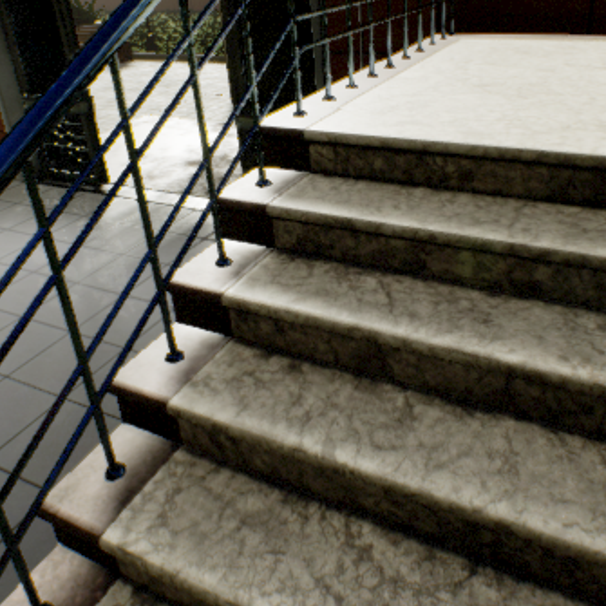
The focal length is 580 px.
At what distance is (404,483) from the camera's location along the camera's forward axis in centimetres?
139

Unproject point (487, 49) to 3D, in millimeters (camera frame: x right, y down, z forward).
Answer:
(1100, -1504, 3158)

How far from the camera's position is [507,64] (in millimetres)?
2767

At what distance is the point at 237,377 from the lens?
175 centimetres

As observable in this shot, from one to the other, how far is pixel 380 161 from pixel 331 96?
56 centimetres

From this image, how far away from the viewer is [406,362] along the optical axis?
1.61 meters

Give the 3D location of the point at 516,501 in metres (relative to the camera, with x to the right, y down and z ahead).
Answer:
(0.47, 0.42, 1.31)

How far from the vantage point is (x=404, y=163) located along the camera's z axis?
6.30ft

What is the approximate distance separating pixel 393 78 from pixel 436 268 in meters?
1.33

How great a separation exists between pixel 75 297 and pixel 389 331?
3655 mm

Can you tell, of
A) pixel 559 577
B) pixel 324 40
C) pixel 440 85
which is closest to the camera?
pixel 559 577

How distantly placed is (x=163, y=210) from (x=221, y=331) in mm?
4307

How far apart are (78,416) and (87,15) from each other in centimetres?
2060

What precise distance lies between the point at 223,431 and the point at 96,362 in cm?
257

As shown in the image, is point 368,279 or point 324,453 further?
point 368,279

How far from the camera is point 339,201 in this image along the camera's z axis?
1880 millimetres

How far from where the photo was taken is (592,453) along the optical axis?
1394mm

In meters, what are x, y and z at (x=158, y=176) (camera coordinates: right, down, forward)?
(-1.67, -1.53, 6.77)

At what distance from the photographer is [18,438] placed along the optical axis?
3435mm

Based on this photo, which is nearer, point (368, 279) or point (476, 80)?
point (368, 279)

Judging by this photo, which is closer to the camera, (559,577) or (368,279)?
(559,577)

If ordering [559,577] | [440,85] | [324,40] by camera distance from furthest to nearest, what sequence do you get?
1. [440,85]
2. [324,40]
3. [559,577]

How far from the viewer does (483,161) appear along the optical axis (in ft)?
5.84
